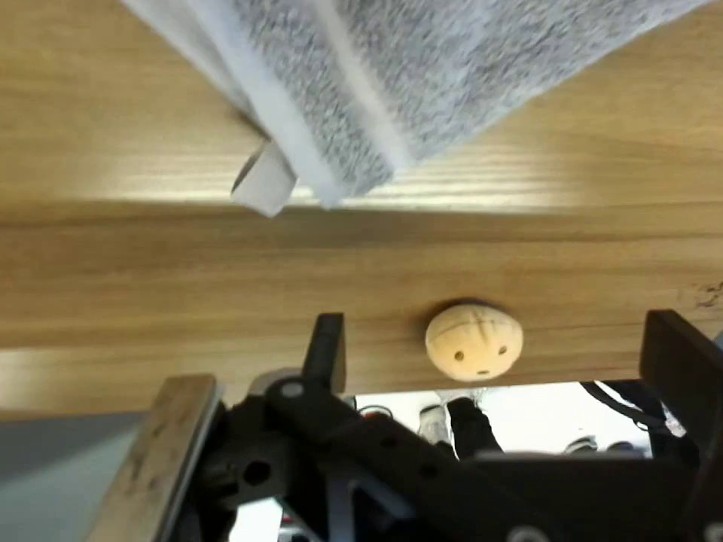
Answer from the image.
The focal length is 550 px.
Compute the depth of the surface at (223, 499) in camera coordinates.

Somewhere near 11.2 cm.

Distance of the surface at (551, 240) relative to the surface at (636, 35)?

roughly 10.2 cm

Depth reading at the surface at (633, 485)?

8.6 cm, roughly.

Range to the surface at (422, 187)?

About 23.3 cm from the camera.

